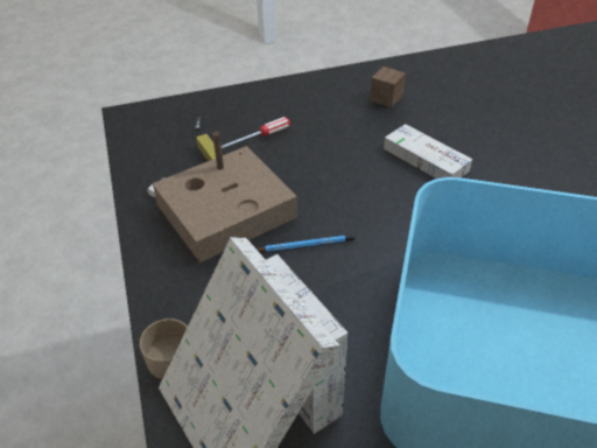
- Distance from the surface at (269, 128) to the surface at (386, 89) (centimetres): 21 centimetres
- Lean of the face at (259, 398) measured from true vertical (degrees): 33°
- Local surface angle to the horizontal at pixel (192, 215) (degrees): 0°
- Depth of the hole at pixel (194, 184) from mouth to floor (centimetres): 2 centimetres
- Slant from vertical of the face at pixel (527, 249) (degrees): 0°
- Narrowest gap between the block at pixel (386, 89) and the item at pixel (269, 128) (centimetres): 16 centimetres
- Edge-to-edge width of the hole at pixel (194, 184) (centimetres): 3 centimetres
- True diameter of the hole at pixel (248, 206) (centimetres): 3 centimetres
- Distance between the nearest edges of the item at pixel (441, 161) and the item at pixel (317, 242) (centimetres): 18 centimetres
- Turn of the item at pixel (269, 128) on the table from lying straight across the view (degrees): 33°
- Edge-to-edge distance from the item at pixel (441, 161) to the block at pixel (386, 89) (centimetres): 8 centimetres
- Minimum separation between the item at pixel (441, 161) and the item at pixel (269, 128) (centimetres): 16 centimetres
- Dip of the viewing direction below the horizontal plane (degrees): 44°
